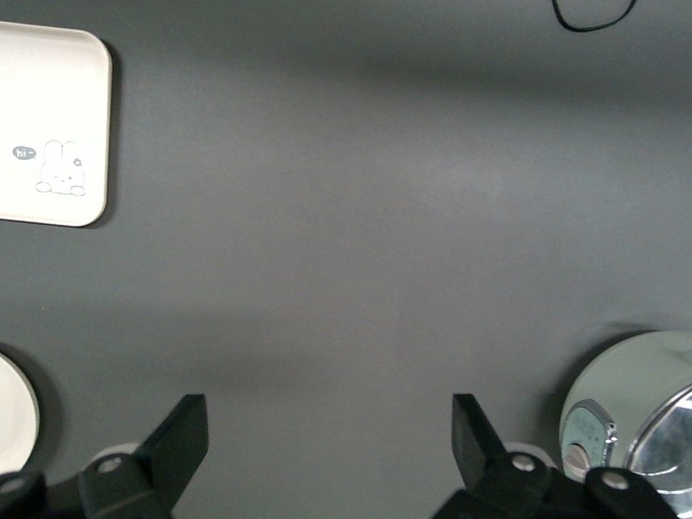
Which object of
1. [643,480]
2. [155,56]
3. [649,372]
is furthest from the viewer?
[155,56]

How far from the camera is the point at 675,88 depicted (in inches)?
18.99

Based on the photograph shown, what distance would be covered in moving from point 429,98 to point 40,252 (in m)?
0.51

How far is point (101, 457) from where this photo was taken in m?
0.11

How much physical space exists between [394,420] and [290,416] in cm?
13.1

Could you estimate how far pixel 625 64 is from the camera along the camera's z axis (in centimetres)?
48.0

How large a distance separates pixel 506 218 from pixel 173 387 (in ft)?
1.51

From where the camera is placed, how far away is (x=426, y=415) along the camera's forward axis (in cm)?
52.6

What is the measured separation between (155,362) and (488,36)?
1.843 feet

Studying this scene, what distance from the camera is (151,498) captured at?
89mm

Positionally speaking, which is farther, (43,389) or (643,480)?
(43,389)

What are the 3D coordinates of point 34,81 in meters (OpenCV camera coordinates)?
(-0.368, -0.210, 0.484)

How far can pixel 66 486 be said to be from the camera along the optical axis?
4.29 inches

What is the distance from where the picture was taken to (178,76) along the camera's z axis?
0.49 meters

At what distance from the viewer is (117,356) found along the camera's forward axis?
0.52m

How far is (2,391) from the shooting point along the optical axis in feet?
1.71

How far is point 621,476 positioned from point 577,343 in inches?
18.81

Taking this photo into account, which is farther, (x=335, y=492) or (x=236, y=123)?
(x=335, y=492)

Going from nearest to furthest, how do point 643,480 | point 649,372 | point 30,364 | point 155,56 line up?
point 643,480 → point 649,372 → point 155,56 → point 30,364

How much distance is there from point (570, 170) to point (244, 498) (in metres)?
0.58

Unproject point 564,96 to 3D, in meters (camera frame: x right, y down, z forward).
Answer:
(0.252, -0.192, 0.485)

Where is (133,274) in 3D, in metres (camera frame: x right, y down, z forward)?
(-0.265, 0.016, 0.511)
